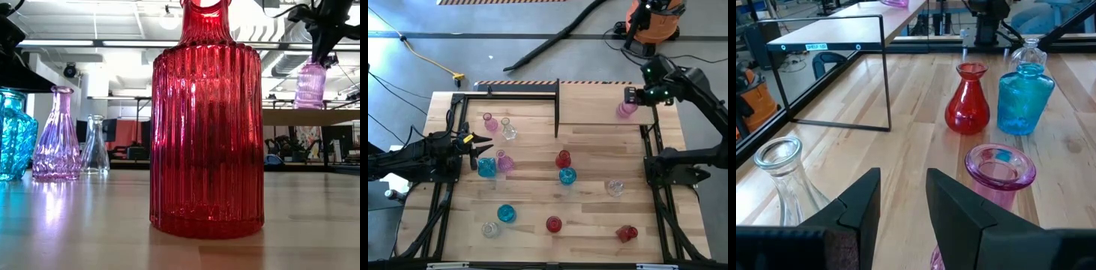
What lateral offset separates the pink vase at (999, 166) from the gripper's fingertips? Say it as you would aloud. right: five centimetres
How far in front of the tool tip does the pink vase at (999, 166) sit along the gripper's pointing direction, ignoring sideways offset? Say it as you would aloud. two centimetres
